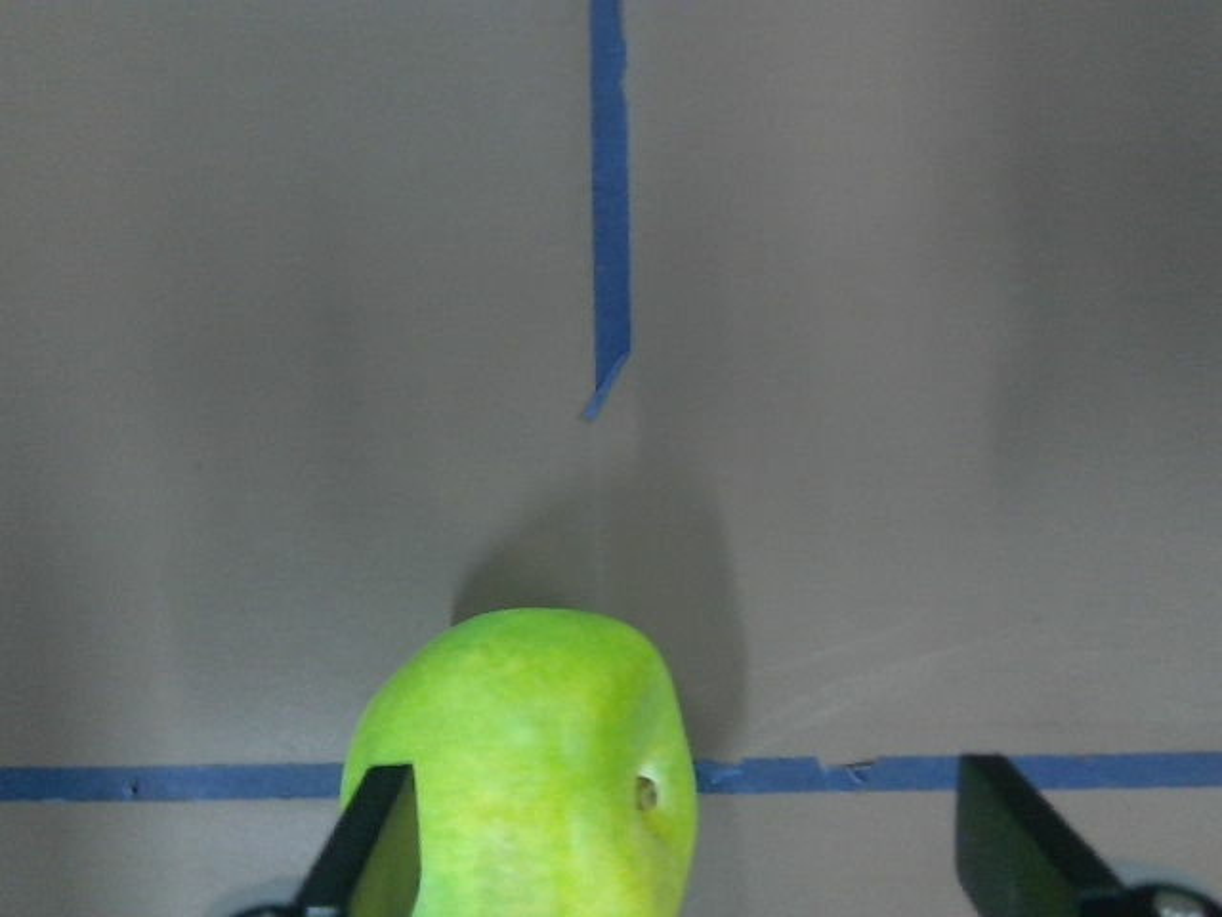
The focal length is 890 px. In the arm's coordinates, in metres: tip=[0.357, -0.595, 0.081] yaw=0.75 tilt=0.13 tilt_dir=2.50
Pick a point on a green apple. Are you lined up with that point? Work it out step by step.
Green apple: at (537, 725)
Spot straight below the gripper: (671, 709)
Gap right in the image ≈ -0.028 m
Gap up in the image ≈ 0.003 m
Image right, in the arm's axes = (cos(yaw), sin(yaw)) = (cos(0.75), sin(0.75)) = (0.732, 0.682)
Image up, in the arm's axes = (-sin(yaw), cos(yaw)) = (-0.682, 0.732)
Move = gap right · image right + gap up · image up = -0.028 · (0.732, 0.682) + 0.003 · (-0.682, 0.732) = (-0.023, -0.017) m
New position = tip + move = (0.357, -0.595) + (-0.023, -0.017) = (0.334, -0.612) m
Distance to move = √((-0.023)² + (-0.017)²) = 0.029 m
Lined up (within 0.02 m)? 0.029 ≥ 0.02, so no
